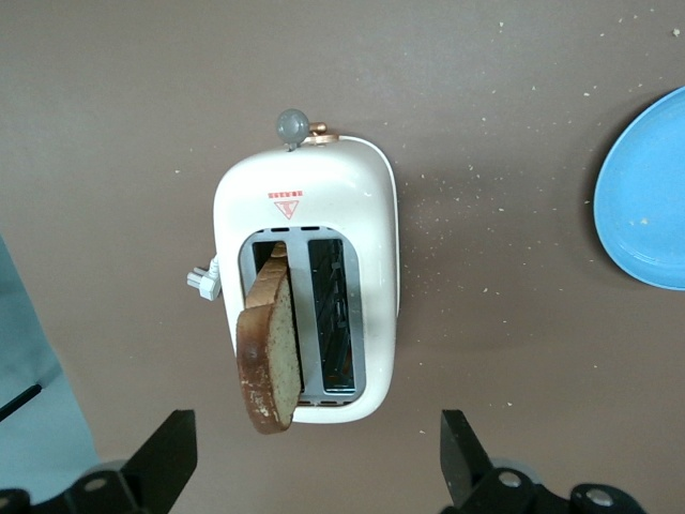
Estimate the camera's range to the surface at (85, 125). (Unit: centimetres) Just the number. 44.9
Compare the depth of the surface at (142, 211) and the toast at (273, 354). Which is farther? surface at (142, 211)
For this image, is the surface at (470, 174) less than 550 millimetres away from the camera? yes
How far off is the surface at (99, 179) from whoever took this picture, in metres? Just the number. 0.468
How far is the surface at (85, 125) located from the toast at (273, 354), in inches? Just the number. 14.5
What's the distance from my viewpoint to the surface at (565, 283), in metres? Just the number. 0.444
